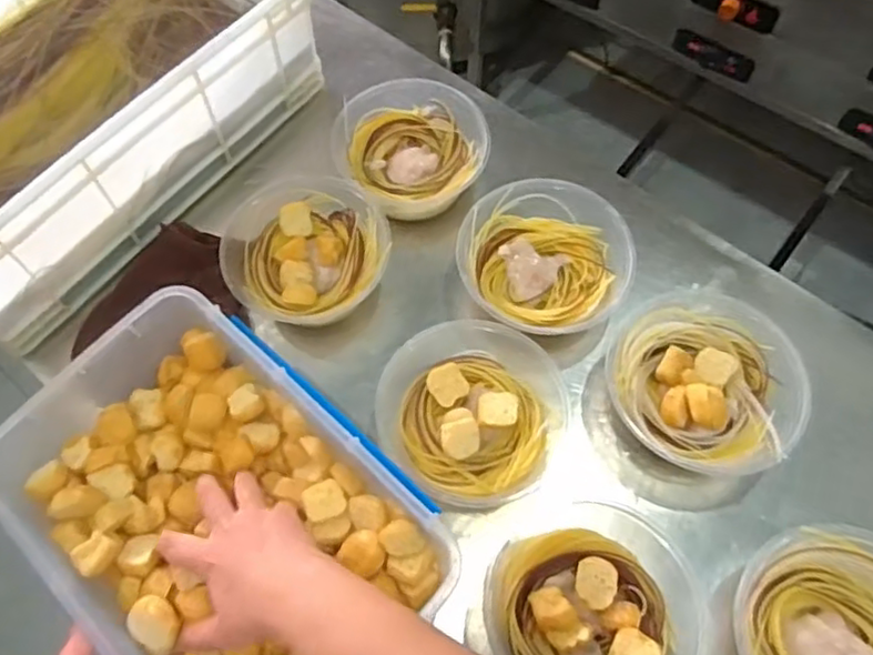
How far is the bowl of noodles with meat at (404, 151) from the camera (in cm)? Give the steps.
Endpoints: (335, 146), (490, 146)
Physical size ≈ 17.1 cm
Size in pixels = 490 − 335 = 155 px
Focal length ≈ 720 px
Depth = focal length × physical size / size in pixels = 720 × 17.1 / 155 = 79.4 cm
